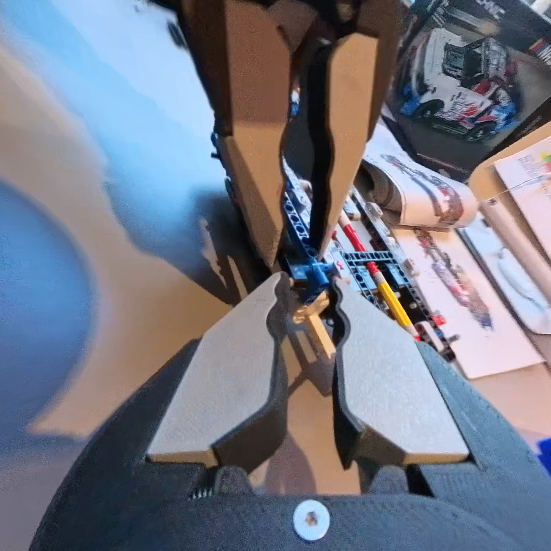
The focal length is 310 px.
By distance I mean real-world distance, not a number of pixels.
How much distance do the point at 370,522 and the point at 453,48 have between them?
843 millimetres

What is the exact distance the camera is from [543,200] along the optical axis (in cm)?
42.1

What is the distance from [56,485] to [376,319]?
13.9cm

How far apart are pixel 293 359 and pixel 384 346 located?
0.412ft

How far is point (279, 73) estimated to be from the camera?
13.0cm

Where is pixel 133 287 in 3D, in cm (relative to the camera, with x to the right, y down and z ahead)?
(-8.1, 0.9, 18.9)

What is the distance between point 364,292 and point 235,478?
139mm

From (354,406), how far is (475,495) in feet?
0.093

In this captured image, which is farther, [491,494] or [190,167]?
[190,167]

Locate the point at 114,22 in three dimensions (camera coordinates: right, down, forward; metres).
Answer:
(-0.156, -0.247, 0.359)

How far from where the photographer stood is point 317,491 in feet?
0.518

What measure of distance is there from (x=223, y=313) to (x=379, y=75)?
15.4cm

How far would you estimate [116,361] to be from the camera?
160 millimetres

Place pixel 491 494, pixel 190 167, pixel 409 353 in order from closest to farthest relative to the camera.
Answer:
1. pixel 491 494
2. pixel 409 353
3. pixel 190 167

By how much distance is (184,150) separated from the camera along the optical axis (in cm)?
28.9

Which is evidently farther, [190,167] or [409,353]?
[190,167]

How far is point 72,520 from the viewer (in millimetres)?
53

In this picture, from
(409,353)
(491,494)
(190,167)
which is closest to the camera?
(491,494)

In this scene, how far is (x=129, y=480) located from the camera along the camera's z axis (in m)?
0.058

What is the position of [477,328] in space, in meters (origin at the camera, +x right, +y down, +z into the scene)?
(0.253, 0.067, 0.349)

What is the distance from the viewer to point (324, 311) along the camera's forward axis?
0.183 meters

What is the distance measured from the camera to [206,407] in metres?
0.072
